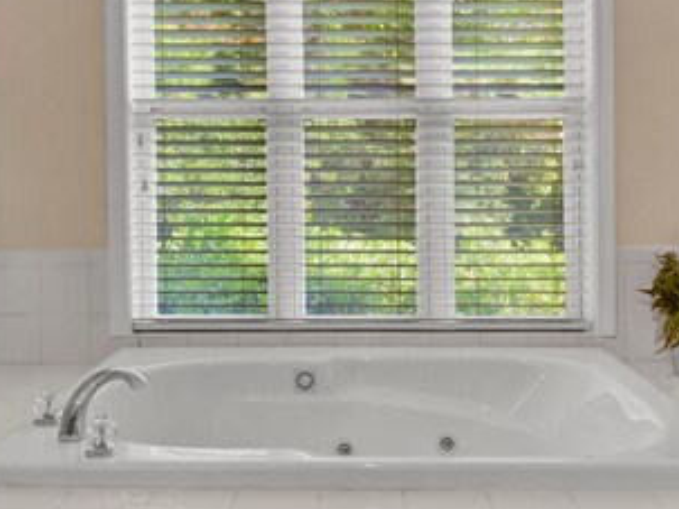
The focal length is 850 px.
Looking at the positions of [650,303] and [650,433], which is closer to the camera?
[650,433]

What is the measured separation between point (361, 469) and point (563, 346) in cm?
124

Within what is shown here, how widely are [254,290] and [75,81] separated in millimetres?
849

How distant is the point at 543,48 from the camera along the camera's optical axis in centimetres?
258

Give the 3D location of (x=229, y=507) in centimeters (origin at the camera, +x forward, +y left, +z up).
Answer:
(150, 19, -43)

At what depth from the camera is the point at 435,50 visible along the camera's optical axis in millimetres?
2584

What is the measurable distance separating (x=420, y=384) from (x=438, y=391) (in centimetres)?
5

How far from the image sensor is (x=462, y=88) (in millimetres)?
2607

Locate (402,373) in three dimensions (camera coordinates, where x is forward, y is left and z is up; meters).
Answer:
(2.48, -0.18, -0.34)

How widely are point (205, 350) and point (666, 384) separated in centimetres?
133

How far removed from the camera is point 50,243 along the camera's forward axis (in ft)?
8.74

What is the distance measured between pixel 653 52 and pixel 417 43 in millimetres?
722

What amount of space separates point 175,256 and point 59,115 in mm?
563

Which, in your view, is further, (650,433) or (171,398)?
(171,398)

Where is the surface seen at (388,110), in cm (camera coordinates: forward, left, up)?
(261, -15, 45)

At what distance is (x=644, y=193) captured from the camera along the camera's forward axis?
2.58 metres

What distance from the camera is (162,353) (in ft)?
8.33

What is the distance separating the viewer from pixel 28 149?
104 inches

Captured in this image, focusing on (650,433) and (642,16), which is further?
(642,16)

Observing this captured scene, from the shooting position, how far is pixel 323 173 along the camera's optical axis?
264 cm

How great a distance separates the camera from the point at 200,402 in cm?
243
